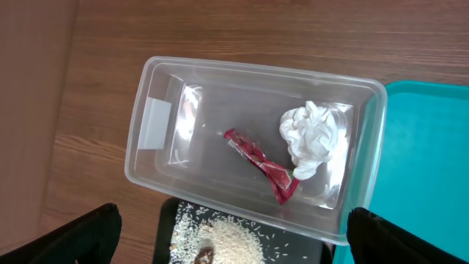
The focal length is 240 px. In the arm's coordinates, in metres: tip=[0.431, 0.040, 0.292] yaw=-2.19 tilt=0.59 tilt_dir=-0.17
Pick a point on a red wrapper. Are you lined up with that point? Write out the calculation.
Red wrapper: at (283, 183)
Where the gripper would land: (284, 168)
Gap right in the picture ≈ -0.002 m
Gap up in the picture ≈ -0.023 m
Picture right, in the arm's axes = (cos(yaw), sin(yaw)) = (cos(-2.19), sin(-2.19)) = (-0.580, -0.814)
Picture up, in the arm's axes = (-sin(yaw), cos(yaw)) = (0.814, -0.580)
Move = gap right * picture right + gap up * picture up = -0.002 * (-0.580, -0.814) + (-0.023) * (0.814, -0.580) = (-0.018, 0.015) m
New position = tip + move = (0.431, 0.040) + (-0.018, 0.015) = (0.413, 0.055) m
Distance to move = sqrt((-0.018)^2 + 0.015^2) = 0.023 m
Lined up (within 0.02 m)? 0.023 >= 0.02, so no
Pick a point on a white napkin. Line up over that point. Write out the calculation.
White napkin: at (308, 125)
Where the gripper would land: (284, 168)
Gap right in the picture ≈ 0.034 m
Gap up in the picture ≈ 0.060 m
Picture right, in the arm's axes = (cos(yaw), sin(yaw)) = (cos(-2.19), sin(-2.19)) = (-0.580, -0.814)
Picture up, in the arm's axes = (-sin(yaw), cos(yaw)) = (0.814, -0.580)
Move = gap right * picture right + gap up * picture up = 0.034 * (-0.580, -0.814) + 0.060 * (0.814, -0.580) = (0.029, -0.062) m
New position = tip + move = (0.431, 0.040) + (0.029, -0.062) = (0.460, -0.022) m
Distance to move = sqrt(0.029^2 + (-0.062)^2) = 0.068 m
Lined up before moving (within 0.02 m)? 0.068 >= 0.02, so no
